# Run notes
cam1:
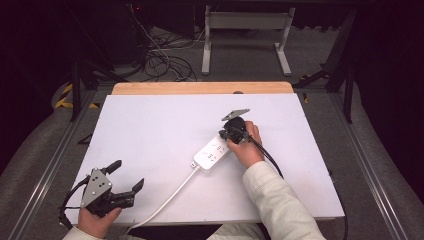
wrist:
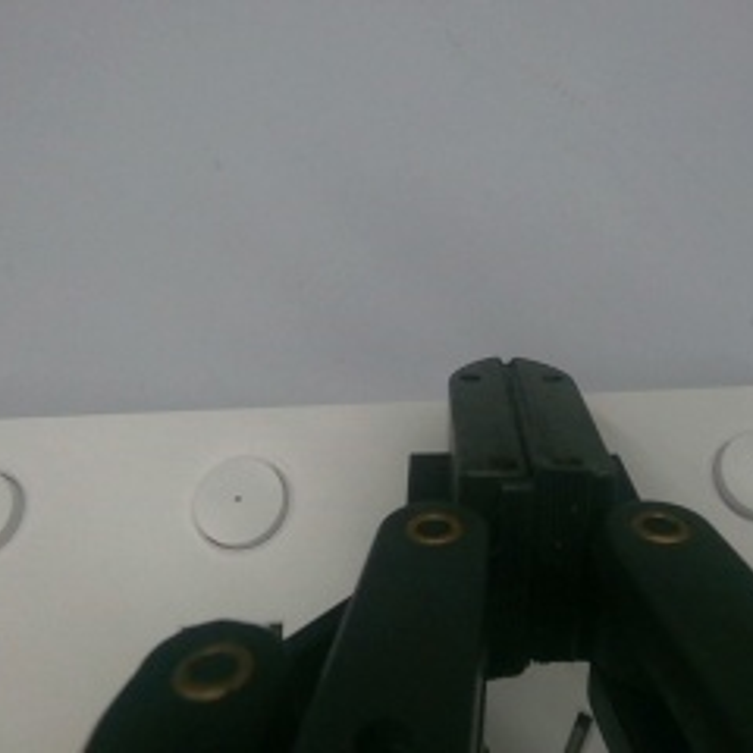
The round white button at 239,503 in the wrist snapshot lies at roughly 10.6 centimeters from the camera.
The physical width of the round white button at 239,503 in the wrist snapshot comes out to 1.4 centimeters.
